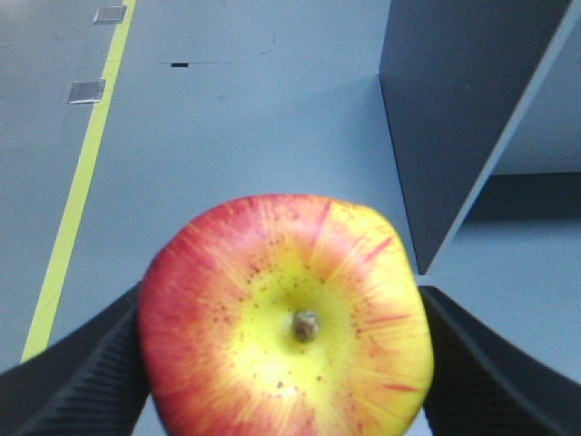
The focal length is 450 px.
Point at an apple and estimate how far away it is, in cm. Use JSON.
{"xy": [283, 324], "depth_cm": 10.0}
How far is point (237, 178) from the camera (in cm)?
135.5
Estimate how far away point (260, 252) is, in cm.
10.2
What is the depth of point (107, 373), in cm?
8.5
